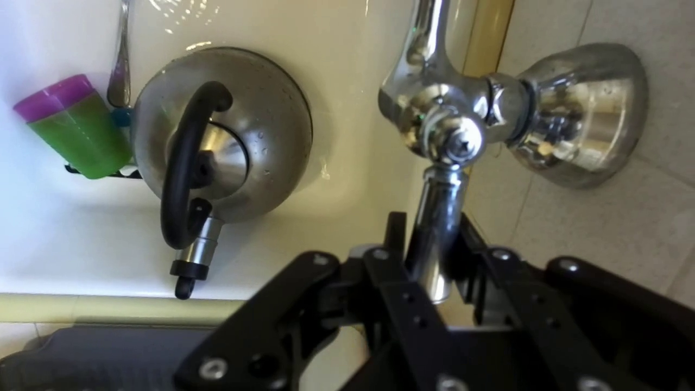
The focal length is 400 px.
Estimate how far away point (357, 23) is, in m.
0.445
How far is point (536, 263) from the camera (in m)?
0.239
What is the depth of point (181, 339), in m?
0.383
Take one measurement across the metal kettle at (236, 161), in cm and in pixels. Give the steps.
Actual size ~ 17.4 cm
Edge pixels: (149, 187), (311, 139)
Size in the image = sqrt((311 - 149)**2 + (187 - 139)**2) = 169 px
